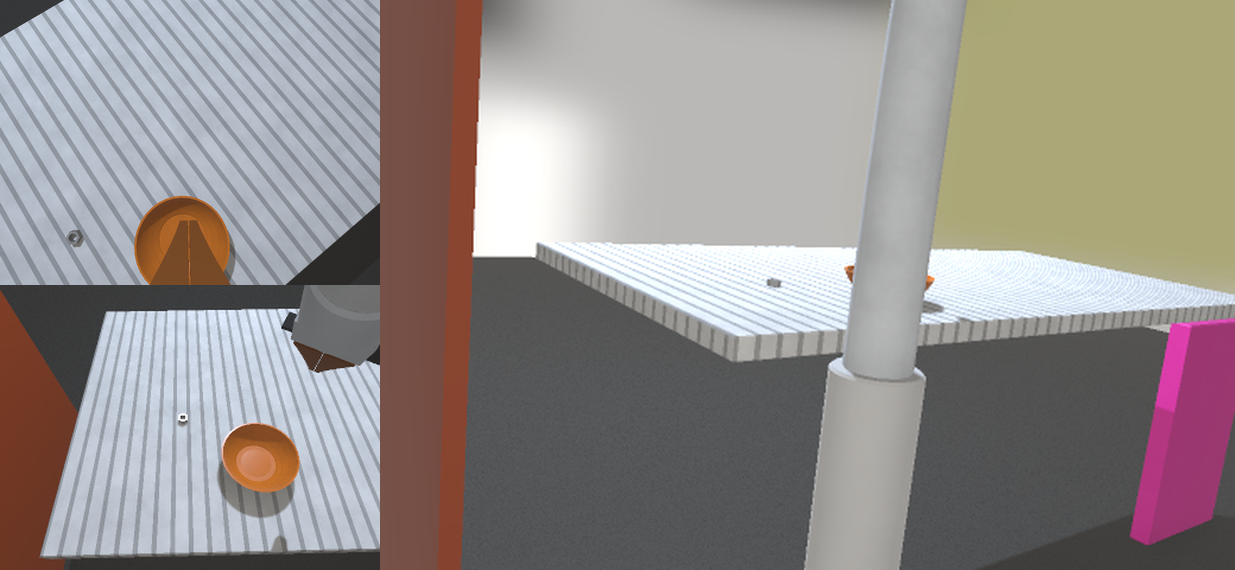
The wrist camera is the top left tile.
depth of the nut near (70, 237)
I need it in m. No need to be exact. Depth: 0.34 meters.
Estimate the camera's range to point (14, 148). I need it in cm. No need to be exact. I'd estimate 37 centimeters.
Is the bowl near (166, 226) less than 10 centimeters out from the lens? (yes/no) no
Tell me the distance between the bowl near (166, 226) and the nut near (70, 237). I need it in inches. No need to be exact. That's roughly 6 inches.
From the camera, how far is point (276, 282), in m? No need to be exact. About 0.34 meters from the camera.
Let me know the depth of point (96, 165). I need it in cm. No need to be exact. That's 37 centimeters.
